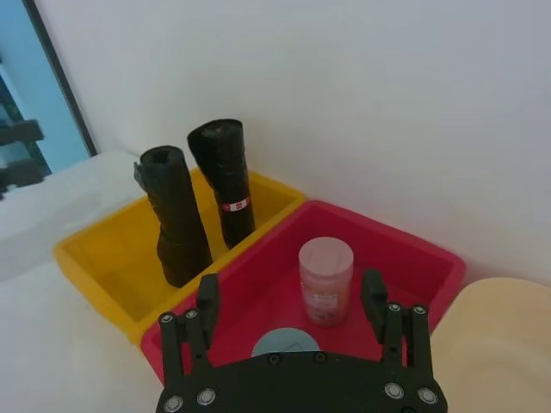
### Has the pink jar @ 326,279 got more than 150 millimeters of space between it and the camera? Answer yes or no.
yes

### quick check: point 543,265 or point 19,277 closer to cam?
point 543,265

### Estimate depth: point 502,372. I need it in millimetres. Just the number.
291

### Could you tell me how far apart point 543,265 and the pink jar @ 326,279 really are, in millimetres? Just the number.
176

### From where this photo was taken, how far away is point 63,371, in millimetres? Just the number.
330

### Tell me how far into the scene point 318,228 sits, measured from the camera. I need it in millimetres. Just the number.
407

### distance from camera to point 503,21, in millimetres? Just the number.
215

